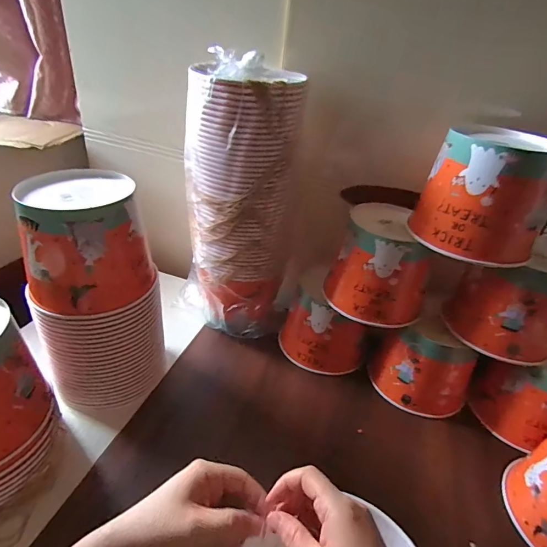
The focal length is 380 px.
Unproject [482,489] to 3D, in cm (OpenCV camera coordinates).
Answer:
(28.3, 29.3, 51.2)

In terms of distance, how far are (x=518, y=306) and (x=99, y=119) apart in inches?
37.12

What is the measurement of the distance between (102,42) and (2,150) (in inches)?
12.90

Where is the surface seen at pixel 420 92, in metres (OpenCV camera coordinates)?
(0.363, -0.446, 0.929)

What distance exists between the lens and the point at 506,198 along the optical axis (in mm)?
433

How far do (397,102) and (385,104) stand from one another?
0.097 ft

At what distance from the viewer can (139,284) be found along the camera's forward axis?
49.7 cm

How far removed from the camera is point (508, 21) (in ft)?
2.481

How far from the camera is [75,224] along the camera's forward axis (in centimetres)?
40.5

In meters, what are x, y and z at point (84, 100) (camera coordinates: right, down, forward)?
(-0.436, -0.397, 0.862)

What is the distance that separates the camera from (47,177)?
468mm

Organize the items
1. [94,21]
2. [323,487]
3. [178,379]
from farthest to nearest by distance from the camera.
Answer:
1. [94,21]
2. [178,379]
3. [323,487]

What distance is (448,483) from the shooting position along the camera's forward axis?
51.6 cm

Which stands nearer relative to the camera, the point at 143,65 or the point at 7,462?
the point at 7,462

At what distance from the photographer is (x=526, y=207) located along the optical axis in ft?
1.463

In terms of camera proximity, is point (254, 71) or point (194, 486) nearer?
point (194, 486)

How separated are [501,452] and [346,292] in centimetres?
33.0

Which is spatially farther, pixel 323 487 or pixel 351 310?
pixel 351 310

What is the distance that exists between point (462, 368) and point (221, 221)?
1.388ft

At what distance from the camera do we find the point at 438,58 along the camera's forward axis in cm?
87.5

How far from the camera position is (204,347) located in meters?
0.673

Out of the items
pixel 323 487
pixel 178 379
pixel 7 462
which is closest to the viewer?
pixel 323 487

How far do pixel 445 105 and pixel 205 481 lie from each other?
0.955 meters
